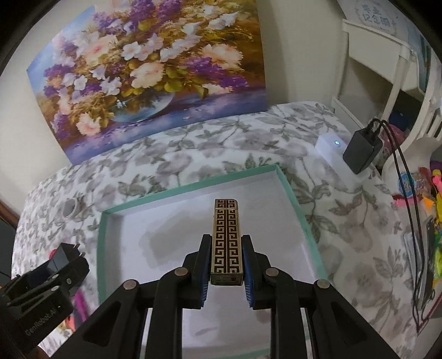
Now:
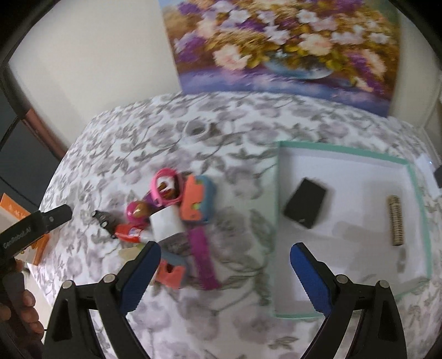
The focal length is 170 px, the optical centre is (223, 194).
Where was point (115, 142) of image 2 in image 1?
[39, 222]
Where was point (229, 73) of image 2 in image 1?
[93, 137]
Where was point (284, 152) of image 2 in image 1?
[114, 216]
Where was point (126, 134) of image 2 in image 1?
[43, 214]
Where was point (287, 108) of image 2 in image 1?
[134, 158]
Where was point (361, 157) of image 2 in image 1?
[190, 193]
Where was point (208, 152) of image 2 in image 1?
[78, 227]
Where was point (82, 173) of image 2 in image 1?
[27, 251]
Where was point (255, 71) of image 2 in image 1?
[109, 129]
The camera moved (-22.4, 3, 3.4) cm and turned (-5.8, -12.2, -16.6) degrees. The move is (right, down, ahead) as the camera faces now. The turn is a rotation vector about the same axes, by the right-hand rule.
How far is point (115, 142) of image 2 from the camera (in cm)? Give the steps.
In image 1: (39, 222)
Lens distortion: too large to triangulate
Estimated depth ≈ 37.1 cm
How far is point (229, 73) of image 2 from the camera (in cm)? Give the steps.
In image 1: (93, 137)
Lens distortion: too large to triangulate
Estimated depth ≈ 33.9 cm
